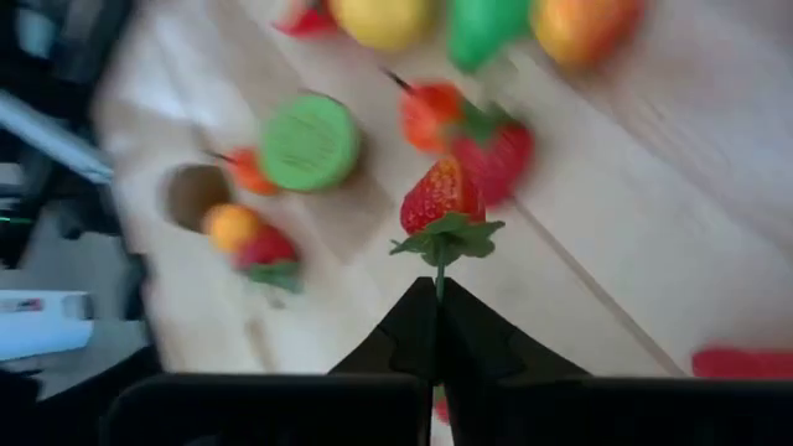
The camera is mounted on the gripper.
Prompt: To sit in the horizontal centre of the image, should the orange fruit at (232, 221) move right or left?
(A) left
(B) right
Response: (B) right

Prompt: So the gripper opens to 5 cm. Is the orange fruit at (232, 221) narrow enough for it?
(A) No
(B) Yes
Response: (B) Yes

Prompt: Direction check: does moving the orange fruit at (232, 221) to the long-stemmed strawberry at (450, 231) mean going left or right in the image?
(A) right
(B) left
Response: (A) right

Prompt: Seen from the wrist camera, is moving the orange fruit at (232, 221) toward the red strawberry at (493, 141) a move to the right or to the left?
(A) left
(B) right
Response: (B) right

Prompt: The red strawberry at (493, 141) is fixed in place. Closer to the camera or farther from it: which way does the orange fruit at (232, 221) have to go to reach it?
(A) closer
(B) farther
Response: (A) closer

